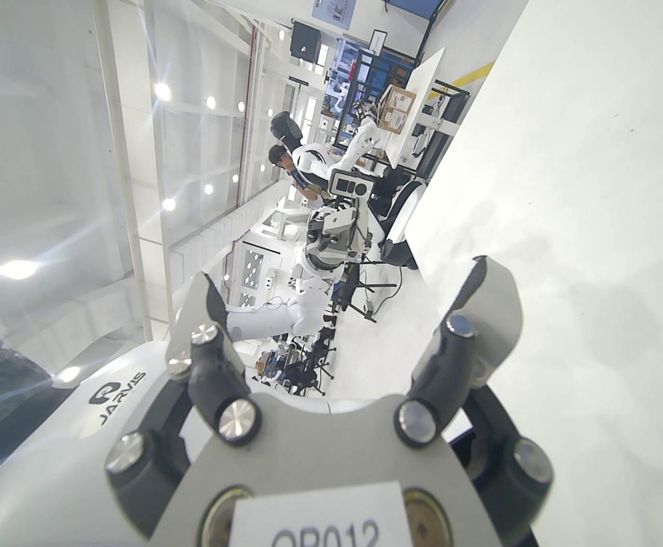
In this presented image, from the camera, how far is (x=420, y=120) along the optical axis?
54.88 inches

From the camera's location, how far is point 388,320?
2556 millimetres

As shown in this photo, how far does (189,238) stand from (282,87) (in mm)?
3987

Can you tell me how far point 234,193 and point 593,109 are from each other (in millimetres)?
6179

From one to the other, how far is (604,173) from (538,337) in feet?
0.513

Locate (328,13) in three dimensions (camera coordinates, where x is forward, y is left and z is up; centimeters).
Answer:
(396.3, 15.2, 427.0)

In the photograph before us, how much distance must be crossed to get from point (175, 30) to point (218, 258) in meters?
3.864

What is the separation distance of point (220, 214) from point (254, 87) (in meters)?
2.750

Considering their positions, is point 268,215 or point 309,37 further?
point 268,215

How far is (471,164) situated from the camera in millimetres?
426

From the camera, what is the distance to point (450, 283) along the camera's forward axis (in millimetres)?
375

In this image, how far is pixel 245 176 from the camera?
5.470 m

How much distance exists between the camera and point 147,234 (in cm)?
362.3

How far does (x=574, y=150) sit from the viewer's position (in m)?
0.240

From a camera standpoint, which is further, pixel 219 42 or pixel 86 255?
pixel 219 42

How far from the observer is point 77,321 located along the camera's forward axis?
3.213 meters

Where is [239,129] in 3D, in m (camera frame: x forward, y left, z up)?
(5.061, 2.135, 2.910)

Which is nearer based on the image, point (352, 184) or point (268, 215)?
point (352, 184)

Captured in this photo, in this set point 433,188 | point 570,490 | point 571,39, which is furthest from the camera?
point 433,188

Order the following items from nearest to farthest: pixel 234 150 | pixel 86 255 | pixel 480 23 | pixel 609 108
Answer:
pixel 609 108, pixel 480 23, pixel 86 255, pixel 234 150

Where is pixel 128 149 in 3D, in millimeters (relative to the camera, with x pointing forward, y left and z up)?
(2935, 2678, 1444)

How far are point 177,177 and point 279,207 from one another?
8.129ft

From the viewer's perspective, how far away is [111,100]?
2.490 m
